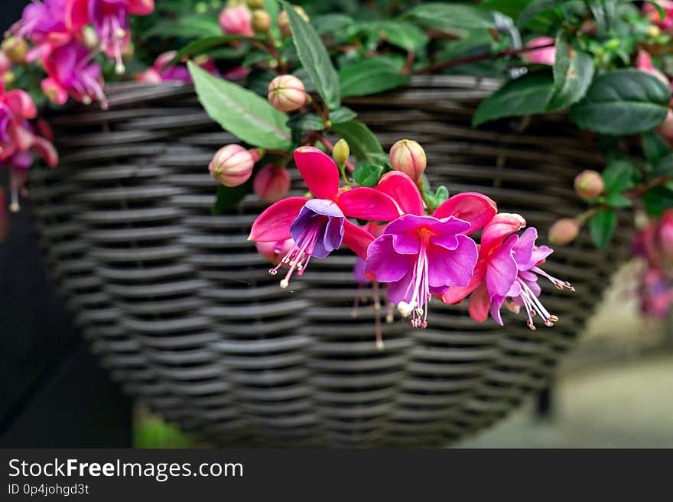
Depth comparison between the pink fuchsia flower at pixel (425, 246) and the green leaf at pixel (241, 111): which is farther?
green leaf
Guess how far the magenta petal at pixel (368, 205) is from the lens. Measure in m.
0.39
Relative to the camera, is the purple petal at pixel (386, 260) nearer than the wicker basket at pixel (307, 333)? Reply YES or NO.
YES
